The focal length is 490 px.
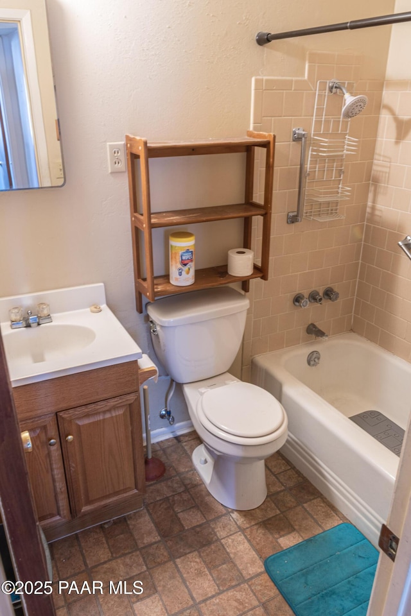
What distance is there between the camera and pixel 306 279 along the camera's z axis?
2.53m

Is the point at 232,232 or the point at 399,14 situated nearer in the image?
the point at 399,14

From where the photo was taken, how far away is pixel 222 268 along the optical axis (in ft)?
7.43

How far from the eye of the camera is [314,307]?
2627mm

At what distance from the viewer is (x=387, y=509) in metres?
1.83

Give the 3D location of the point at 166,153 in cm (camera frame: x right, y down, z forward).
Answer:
(-16, -61, 195)

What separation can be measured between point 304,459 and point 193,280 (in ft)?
3.18

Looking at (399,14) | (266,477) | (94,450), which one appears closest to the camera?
(399,14)

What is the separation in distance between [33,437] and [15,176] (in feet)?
2.95

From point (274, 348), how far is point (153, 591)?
1.29 metres

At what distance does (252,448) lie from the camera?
184 centimetres

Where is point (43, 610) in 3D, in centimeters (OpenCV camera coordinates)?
(-23, 44, 71)

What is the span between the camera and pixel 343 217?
2479mm

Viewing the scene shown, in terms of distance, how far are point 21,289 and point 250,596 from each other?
1.40m

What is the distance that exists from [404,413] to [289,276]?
883 millimetres

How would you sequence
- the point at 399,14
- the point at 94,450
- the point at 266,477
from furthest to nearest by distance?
the point at 266,477 → the point at 94,450 → the point at 399,14

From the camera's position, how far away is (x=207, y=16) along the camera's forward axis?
187 cm

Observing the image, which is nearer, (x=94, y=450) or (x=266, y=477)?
(x=94, y=450)

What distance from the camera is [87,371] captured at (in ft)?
5.44

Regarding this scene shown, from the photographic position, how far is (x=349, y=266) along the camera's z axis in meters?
2.64

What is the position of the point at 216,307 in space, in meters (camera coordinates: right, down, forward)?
(0.05, 0.00, 2.09)

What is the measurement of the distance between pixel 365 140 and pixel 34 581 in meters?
2.32

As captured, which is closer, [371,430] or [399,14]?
[399,14]
